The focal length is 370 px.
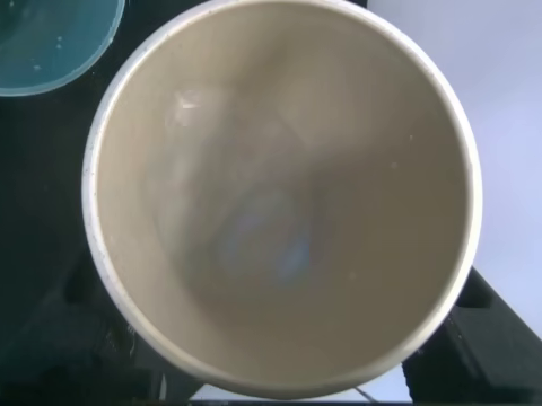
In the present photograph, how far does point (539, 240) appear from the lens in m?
0.447

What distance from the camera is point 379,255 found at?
0.315 ft

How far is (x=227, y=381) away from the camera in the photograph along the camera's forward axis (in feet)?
0.205

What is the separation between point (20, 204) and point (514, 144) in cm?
46.5

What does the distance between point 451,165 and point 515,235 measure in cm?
45.1

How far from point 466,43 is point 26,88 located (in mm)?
420

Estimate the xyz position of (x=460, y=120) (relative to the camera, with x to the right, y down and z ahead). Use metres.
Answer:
(0.038, -0.017, 0.077)

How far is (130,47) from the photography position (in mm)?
220

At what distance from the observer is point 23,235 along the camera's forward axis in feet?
0.700

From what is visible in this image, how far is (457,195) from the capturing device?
79mm

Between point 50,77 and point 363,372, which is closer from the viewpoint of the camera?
point 363,372

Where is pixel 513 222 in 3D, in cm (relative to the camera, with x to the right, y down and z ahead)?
(27.9, 2.3, 45.1)

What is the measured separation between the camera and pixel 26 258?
221mm

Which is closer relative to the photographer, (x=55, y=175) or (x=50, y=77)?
(x=50, y=77)

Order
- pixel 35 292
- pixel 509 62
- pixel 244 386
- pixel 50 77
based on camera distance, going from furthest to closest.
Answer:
1. pixel 509 62
2. pixel 35 292
3. pixel 50 77
4. pixel 244 386

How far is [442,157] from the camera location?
8.2cm

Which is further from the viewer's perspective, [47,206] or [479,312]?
[47,206]

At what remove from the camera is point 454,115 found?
78 mm

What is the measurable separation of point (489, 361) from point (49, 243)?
0.244 metres

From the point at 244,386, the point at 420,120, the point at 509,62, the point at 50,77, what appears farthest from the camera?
the point at 509,62

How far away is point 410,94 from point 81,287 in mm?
83

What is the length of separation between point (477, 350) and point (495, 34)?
1.344ft

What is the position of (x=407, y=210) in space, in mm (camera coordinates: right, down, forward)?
(32, 2, 91)
